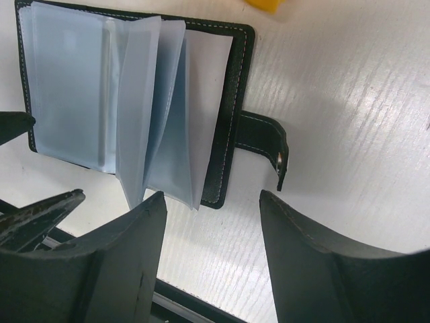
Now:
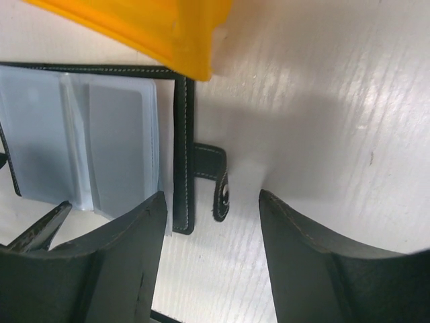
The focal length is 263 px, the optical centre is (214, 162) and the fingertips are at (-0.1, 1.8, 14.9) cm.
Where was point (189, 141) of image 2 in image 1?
[237, 108]
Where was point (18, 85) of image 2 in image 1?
[55, 26]
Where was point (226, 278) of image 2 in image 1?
[247, 247]
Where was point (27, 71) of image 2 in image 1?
[67, 11]
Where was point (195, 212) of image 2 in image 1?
[228, 186]
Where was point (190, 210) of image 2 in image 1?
[224, 182]
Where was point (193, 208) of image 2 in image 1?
[227, 181]
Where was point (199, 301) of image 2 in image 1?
[214, 273]
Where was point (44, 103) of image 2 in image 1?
[81, 50]
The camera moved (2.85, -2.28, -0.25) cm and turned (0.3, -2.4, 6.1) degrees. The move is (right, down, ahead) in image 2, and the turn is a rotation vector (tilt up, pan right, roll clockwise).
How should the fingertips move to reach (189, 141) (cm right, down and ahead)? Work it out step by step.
Same point in image 1: (237, 108)
Lens distortion: small
Without the rotation = (237, 108) rotated by (-0.3, 2.4, -6.1) degrees = (242, 106)
Parallax in x = 242 - 189 = 53 px
Pixels from centre = 242 - 214 = 28 px
Depth = (focal length · move right - pixels from centre · move ahead) / parallax = (263 · 2.85 - 28 · (-0.25)) / 53 = (749.55 - (-7)) / 53 = 756.55 / 53 = 14.3 cm
Right of the camera = (x - centre x) · depth / focal length = (189 - 214) · 14.3 / 263 = -1.4 cm
Down from the camera = (y - centre y) · depth / focal length = (141 - 162) · 14.3 / 263 = -1.1 cm
From the fingertips = (right, down, depth) - fingertips = (-1.4, -1.1, 14.3) - (-0.1, 1.8, 14.9) = (-1.3, -2.9, -0.6) cm
Between the fingers? no
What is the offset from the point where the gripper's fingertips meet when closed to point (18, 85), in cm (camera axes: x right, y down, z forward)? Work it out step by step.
Same point in image 1: (55, 26)
Lens distortion: small
Without the rotation = (55, 26) rotated by (-0.3, 2.4, -6.1) degrees = (57, 48)
Parallax in x = 57 - 18 = 39 px
Pixels from centre = 57 - 214 = -157 px
Depth = (focal length · move right - pixels from centre · move ahead) / parallax = (263 · 2.85 - (-157) · (-0.25)) / 39 = (749.55 - 39.25) / 39 = 710.3 / 39 = 18.2 cm
Right of the camera ≈ -13.8 cm
Down from the camera ≈ -5.4 cm
From the fingertips = (right, down, depth) - fingertips = (-13.8, -5.4, 18.2) - (-0.1, 1.8, 14.9) = (-13.7, -7.2, 3.3) cm
Between the fingers? no
